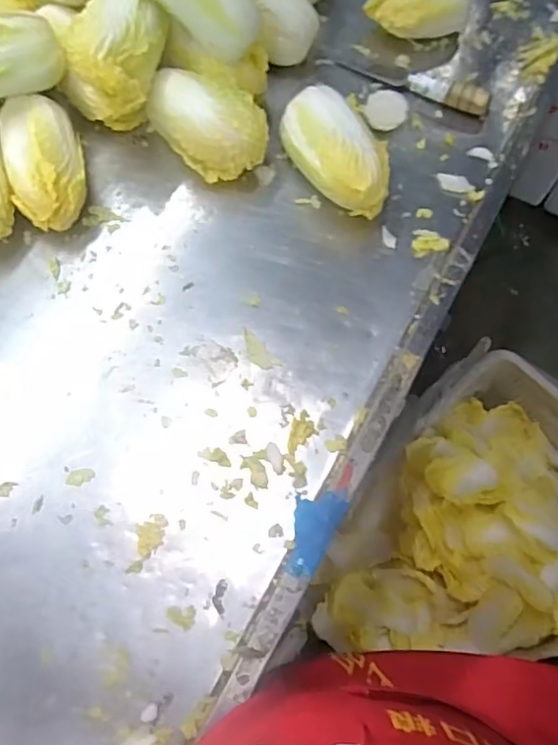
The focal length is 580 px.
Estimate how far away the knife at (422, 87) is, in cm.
65.0
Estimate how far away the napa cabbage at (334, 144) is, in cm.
58.9
